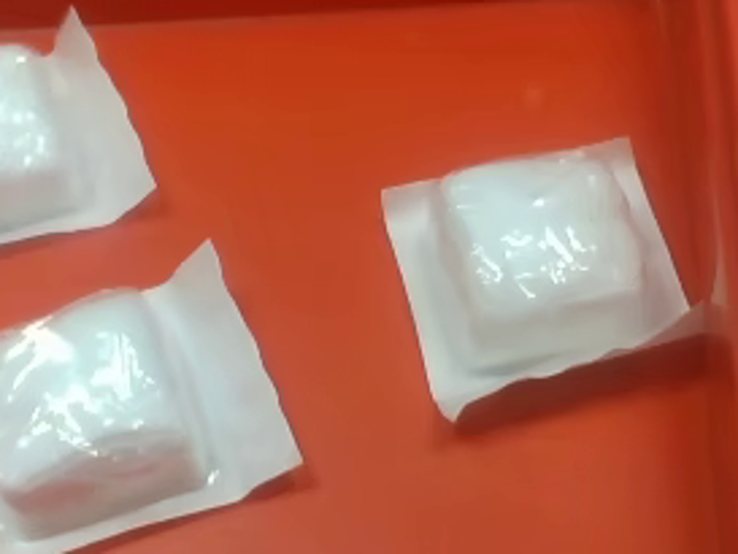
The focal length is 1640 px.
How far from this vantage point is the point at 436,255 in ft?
1.449

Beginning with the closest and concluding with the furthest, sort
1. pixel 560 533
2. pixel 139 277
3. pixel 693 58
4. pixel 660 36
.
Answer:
pixel 560 533 < pixel 693 58 < pixel 139 277 < pixel 660 36

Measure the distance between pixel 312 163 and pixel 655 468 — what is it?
13.9 centimetres

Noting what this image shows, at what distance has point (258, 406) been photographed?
1.389ft

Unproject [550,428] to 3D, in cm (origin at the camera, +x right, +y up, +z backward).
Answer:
(4.6, -3.9, -41.9)

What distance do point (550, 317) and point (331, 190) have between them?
0.088 metres

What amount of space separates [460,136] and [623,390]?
3.87 inches

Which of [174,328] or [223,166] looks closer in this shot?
[174,328]

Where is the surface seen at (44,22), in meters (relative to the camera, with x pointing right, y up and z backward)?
(-0.101, 0.079, -0.523)

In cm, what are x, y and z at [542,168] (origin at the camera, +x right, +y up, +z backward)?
(4.5, 2.8, -43.1)

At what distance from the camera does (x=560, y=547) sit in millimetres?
398

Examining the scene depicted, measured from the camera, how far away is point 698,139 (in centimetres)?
42.2

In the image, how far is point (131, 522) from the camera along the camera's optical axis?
410 millimetres

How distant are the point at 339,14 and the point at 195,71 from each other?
48mm

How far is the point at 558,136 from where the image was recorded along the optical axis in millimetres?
476

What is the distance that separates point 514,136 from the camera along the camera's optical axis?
47.8cm

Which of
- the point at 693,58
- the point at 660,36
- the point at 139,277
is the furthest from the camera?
the point at 660,36

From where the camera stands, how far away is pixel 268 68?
0.504m

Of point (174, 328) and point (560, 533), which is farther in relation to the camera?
point (174, 328)

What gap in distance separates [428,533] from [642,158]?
132 millimetres

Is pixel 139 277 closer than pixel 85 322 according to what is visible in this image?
No

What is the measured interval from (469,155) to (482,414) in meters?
0.088

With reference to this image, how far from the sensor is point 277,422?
420mm
